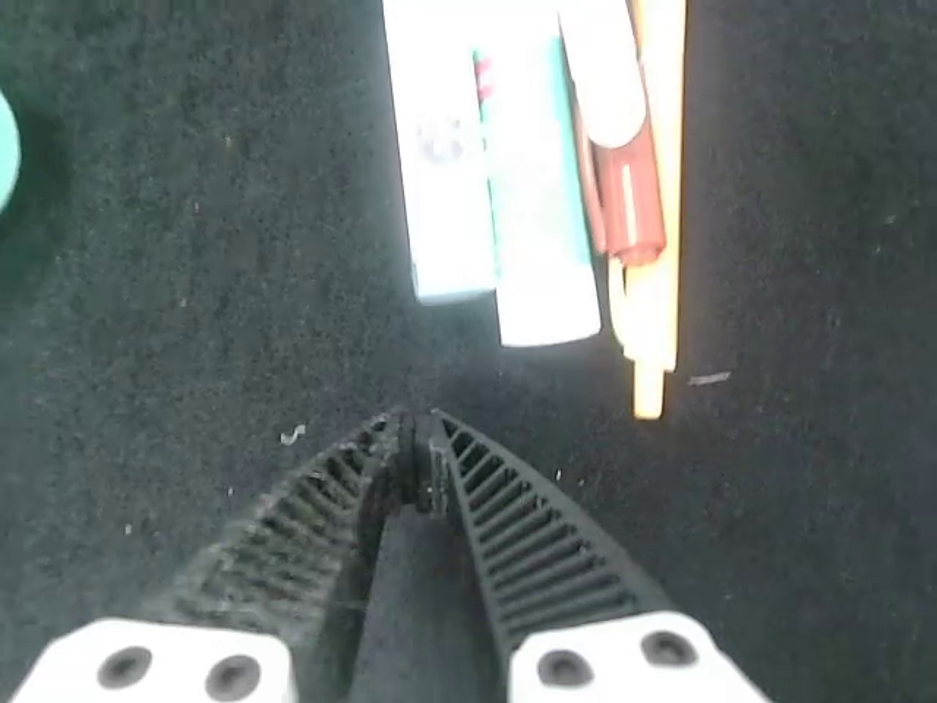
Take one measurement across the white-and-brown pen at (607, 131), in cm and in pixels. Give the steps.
Actual span ≈ 1.5 cm
Opposite edges: (577, 136), (651, 126)
Span in the image = sqrt((651 - 577)^2 + (136 - 126)^2) = 75 px
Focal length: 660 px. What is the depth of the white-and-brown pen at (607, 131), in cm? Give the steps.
Distance from the camera = focal length * actual span / span in the image = 660 * 1.5 / 75 = 13.2 cm
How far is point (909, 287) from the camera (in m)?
0.15
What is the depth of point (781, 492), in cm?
14.6
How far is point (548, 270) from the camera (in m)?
0.14
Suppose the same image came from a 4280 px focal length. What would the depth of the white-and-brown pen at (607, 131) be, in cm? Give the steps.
Distance from the camera = focal length * actual span / span in the image = 4280 * 1.5 / 75 = 85.6 cm
